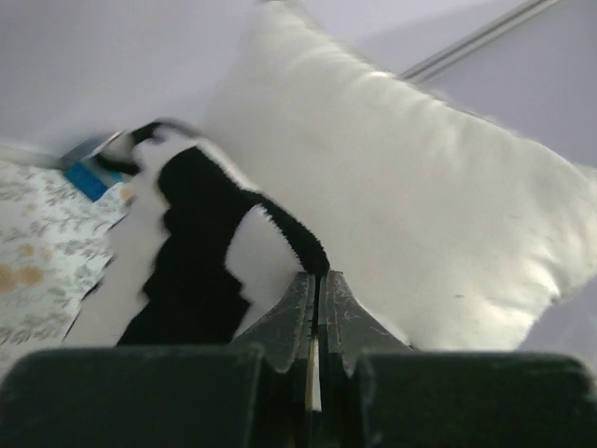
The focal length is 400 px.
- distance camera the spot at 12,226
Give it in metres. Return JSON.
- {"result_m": 0.579}
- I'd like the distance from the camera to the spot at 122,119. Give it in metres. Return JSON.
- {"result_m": 0.672}
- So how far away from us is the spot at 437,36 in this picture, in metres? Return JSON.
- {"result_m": 0.776}
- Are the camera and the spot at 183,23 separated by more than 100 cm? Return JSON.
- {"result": false}
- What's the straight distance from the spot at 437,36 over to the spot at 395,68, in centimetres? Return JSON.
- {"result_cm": 10.1}
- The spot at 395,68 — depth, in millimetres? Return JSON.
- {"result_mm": 837}
